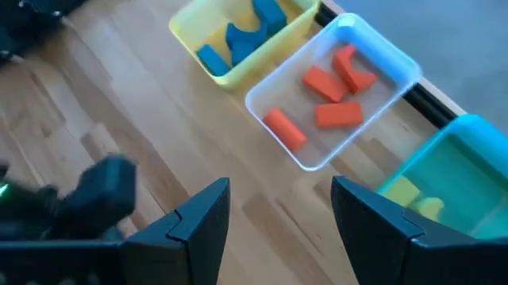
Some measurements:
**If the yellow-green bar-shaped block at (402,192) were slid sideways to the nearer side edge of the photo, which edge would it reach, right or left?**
right

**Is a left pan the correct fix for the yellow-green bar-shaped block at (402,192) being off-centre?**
no

